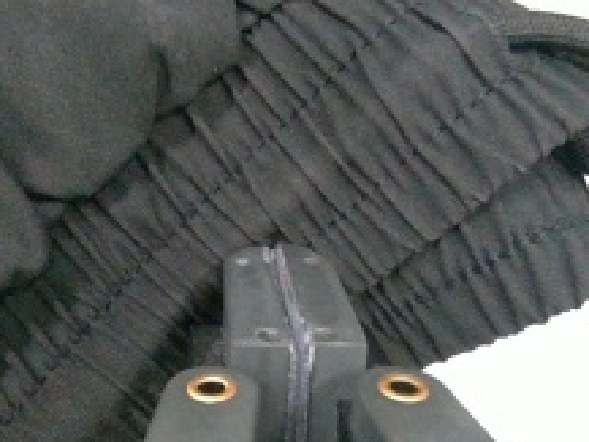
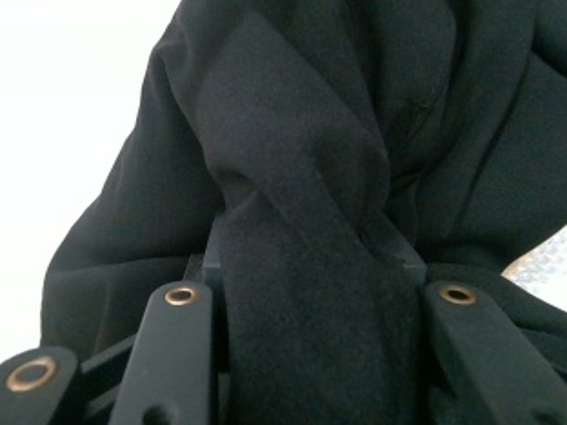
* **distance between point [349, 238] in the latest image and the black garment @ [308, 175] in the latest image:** 0.015 m
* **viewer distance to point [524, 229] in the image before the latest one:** 0.136 m
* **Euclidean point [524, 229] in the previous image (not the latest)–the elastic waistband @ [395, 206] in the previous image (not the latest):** 0.030 m
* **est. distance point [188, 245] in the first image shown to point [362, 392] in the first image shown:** 0.075 m
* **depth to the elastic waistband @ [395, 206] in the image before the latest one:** 0.131 m
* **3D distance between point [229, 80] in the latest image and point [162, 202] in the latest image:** 0.045 m
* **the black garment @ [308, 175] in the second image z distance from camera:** 0.079 m
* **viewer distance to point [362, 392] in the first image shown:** 0.073 m
